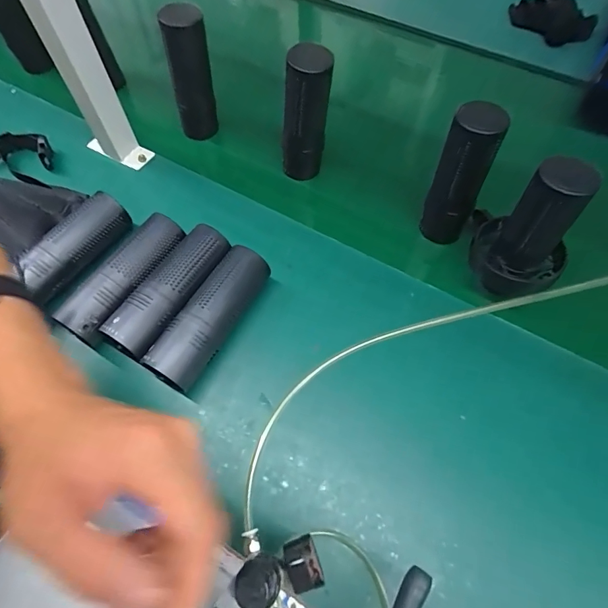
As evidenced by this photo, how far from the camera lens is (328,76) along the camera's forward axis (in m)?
0.451

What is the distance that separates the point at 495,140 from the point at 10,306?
1.397ft

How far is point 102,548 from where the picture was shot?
156 mm

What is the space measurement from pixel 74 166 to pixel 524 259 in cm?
60.8

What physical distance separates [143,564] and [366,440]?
28.7 cm

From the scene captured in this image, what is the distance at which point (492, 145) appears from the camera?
0.403 metres

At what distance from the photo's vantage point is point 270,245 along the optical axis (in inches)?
20.40

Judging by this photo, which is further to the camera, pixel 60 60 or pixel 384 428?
pixel 60 60

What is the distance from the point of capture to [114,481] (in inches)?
6.35

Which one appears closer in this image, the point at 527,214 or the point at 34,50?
the point at 527,214

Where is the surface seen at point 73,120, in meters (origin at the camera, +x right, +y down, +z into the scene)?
(-0.353, -0.281, 0.623)

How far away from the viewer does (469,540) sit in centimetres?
37.9

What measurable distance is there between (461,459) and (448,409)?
0.163 ft

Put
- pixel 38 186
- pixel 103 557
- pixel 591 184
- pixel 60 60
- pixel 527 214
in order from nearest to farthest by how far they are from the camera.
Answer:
pixel 103 557 < pixel 591 184 < pixel 527 214 < pixel 60 60 < pixel 38 186

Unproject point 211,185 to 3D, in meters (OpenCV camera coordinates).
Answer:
(-0.129, -0.164, 0.564)

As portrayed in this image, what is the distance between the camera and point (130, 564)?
156 mm

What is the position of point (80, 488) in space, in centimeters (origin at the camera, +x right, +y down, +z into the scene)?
(-8.8, 7.3, 16.0)

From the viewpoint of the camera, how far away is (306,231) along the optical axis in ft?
1.731

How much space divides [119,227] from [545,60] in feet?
2.866

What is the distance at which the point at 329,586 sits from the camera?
353 mm

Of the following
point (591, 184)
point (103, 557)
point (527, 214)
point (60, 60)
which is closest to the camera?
point (103, 557)

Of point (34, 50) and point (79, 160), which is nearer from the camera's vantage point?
point (79, 160)

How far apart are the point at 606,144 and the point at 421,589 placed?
2.467 feet
